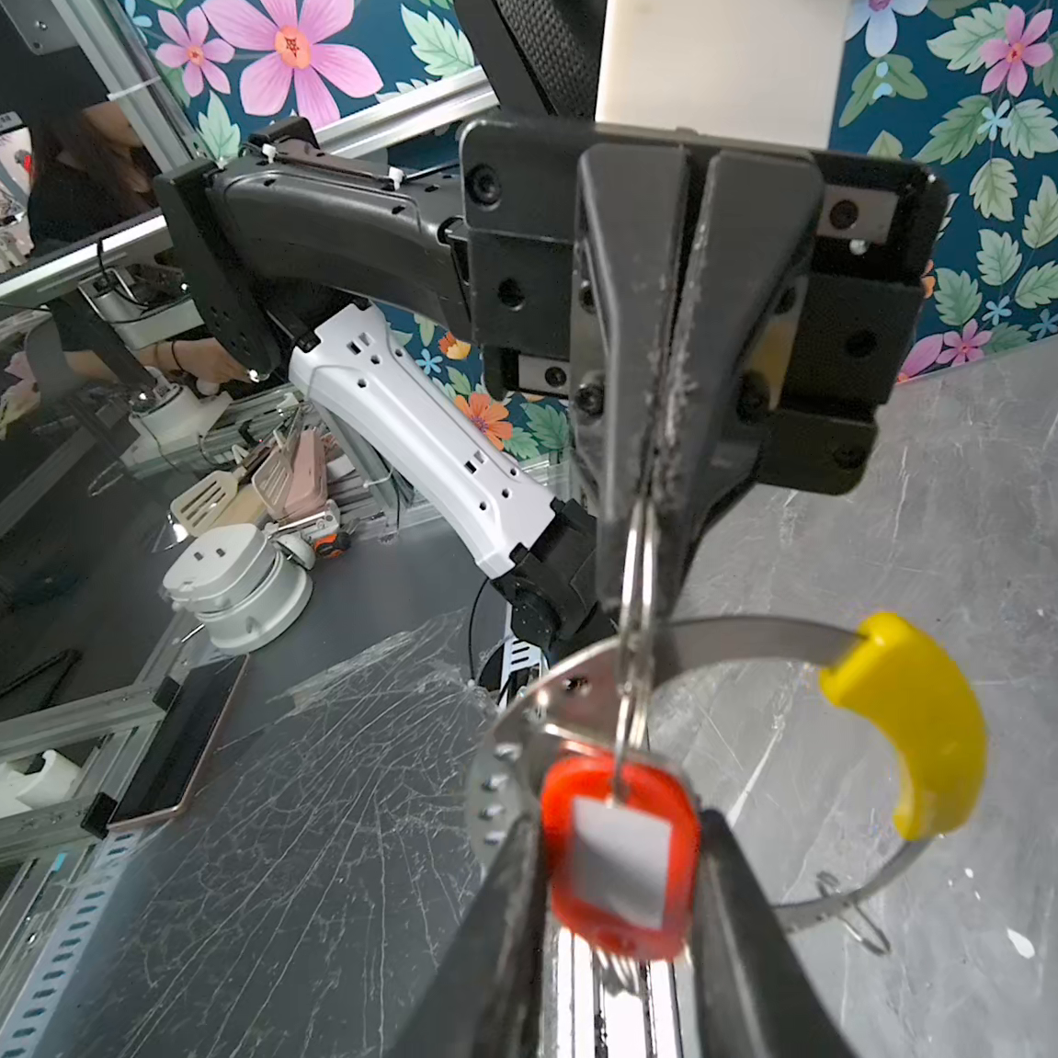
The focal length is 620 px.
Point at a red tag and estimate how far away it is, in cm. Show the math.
Pixel: (625, 845)
Edge pixels: (603, 949), (627, 763)
Span in the image = √((627 − 603)² + (949 − 763)²) = 188 px
Physical span ≈ 2.4 cm
Depth = focal length × physical span ÷ span in the image = 620 × 2.4 ÷ 188 = 7.9 cm
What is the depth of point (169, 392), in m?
1.114
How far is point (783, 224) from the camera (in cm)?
10.7
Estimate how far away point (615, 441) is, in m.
0.081
